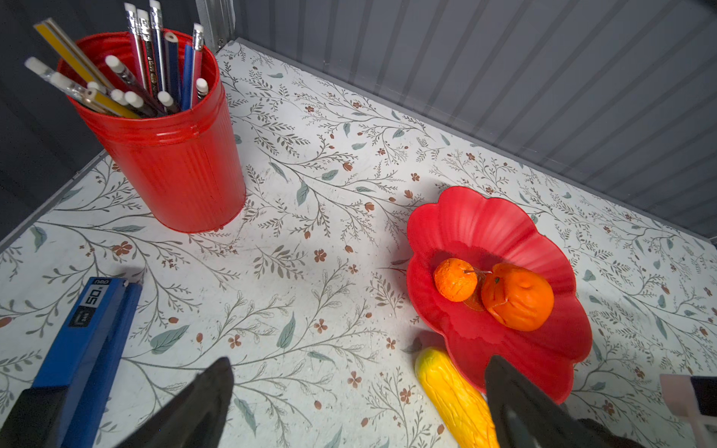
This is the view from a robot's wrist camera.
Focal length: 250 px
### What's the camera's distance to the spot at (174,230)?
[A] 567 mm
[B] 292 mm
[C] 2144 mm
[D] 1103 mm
B

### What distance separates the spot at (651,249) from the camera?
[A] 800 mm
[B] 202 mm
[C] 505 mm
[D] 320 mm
C

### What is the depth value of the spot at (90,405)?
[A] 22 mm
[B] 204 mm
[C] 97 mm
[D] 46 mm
B

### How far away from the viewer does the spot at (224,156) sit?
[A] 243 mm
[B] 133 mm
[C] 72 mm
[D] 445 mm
A

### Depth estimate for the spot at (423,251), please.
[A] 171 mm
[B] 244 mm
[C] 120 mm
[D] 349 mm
D

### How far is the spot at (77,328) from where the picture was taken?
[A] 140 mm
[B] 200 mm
B

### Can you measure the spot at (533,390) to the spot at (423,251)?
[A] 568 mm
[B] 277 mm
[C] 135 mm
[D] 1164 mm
B

